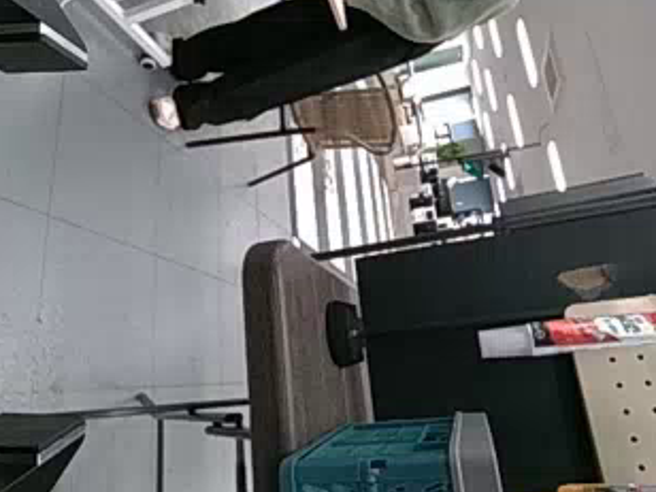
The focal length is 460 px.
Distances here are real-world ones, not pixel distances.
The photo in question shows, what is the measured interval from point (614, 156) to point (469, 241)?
324.1cm

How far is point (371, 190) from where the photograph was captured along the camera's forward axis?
14.019 feet

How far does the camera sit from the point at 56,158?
3.483 feet

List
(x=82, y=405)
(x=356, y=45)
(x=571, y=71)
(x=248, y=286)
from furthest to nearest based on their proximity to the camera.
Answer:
(x=571, y=71) → (x=356, y=45) → (x=82, y=405) → (x=248, y=286)

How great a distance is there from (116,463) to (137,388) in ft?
0.594

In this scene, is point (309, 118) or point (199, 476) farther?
point (309, 118)

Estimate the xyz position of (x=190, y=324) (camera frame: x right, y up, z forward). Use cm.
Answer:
(-43.6, -25.0, 144.5)

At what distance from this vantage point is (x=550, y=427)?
1.915 feet

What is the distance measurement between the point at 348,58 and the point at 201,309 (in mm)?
915

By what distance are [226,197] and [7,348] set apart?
1.059 m

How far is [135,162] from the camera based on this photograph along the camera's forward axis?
4.383 ft

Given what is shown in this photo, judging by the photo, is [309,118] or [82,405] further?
[309,118]

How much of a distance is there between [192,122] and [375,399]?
1.151 m

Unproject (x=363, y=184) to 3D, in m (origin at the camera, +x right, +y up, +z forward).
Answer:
(0.300, 0.538, 4.020)

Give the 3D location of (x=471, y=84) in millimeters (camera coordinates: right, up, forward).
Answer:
(1619, 1834, 5242)

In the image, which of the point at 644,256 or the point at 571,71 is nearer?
the point at 644,256

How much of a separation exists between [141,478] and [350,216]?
2.537 m

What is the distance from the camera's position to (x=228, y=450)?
4.840 feet

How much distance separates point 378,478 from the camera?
0.332 metres

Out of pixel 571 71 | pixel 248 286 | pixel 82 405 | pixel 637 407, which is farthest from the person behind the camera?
pixel 571 71

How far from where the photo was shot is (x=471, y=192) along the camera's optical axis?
4.676m

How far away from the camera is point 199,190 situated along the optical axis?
1.639 metres

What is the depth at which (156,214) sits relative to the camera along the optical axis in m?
1.386
